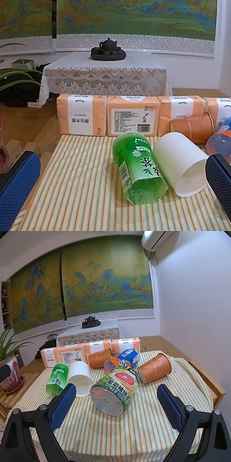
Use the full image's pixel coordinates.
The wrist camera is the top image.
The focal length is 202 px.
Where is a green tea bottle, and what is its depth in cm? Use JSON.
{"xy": [139, 168], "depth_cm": 26.1}
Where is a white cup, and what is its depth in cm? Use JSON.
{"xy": [180, 167], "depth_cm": 26.1}
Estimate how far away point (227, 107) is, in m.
0.432
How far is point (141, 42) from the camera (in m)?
1.739
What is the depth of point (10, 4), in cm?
156.2
